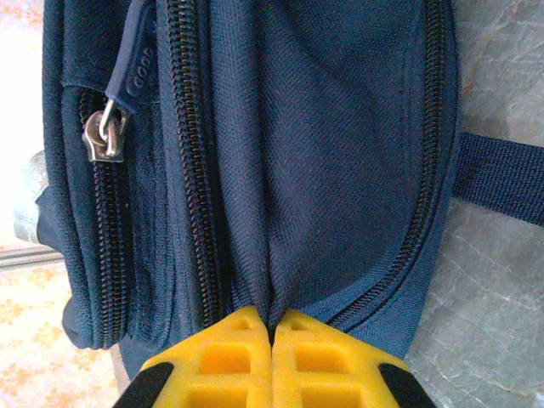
Give the depth of the dark strap at (x=501, y=174) relative to the camera. Report lengths in centimeters. Answer in JSON. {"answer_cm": 11.3}
Measure the dark strap at (x=501, y=174) to the point at (x=247, y=192), straight line. Report lengths in centimeters. Answer in JSON. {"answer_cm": 8.9}
Could you check which is nearer to the camera, the point at (x=270, y=49) or the point at (x=27, y=132)? Answer in JSON. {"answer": "point at (x=270, y=49)"}
Looking at this photo, what's the depth of the point at (x=247, y=192)? Report lengths in centimeters. Answer in JSON. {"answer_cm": 8.4}
What is the depth value of the point at (x=183, y=174)? Report lengths in centimeters. Answer in JSON. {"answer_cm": 8.5}
